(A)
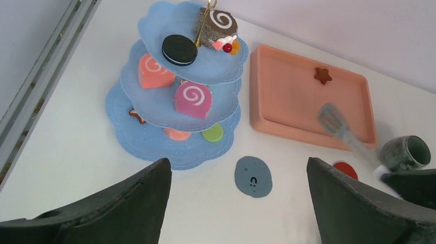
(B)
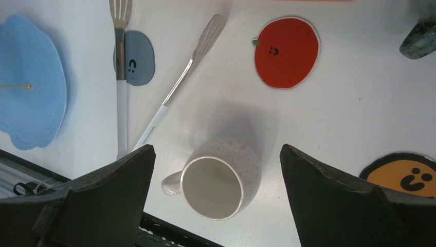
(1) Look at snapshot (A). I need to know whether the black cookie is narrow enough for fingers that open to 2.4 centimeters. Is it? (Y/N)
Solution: N
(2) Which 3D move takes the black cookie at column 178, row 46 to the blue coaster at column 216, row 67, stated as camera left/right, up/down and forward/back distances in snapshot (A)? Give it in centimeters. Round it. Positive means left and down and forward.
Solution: -5, 2, 2
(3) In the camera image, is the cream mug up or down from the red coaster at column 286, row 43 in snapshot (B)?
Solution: down
